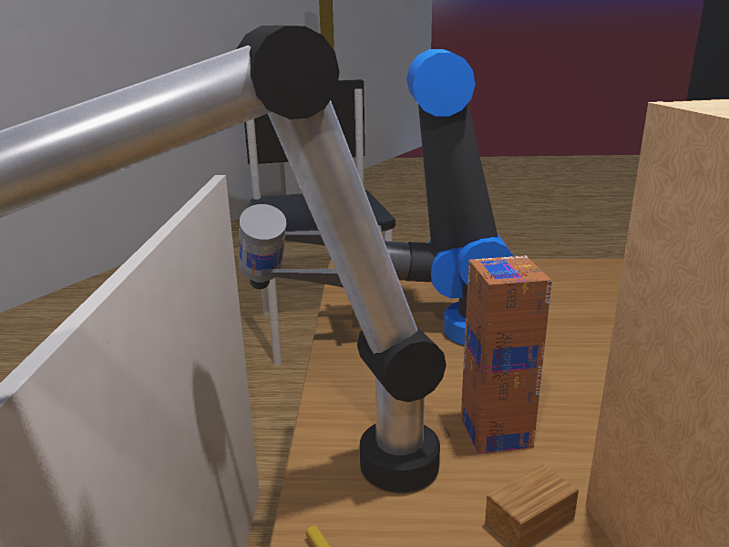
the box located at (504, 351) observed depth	63.4 cm
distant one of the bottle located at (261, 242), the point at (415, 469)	The bottle located at (261, 242)
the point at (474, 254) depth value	84.4 cm
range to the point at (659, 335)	47.0 cm
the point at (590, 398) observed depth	77.4 cm
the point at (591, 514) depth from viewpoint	59.5 cm
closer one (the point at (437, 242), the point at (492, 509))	The point at (492, 509)
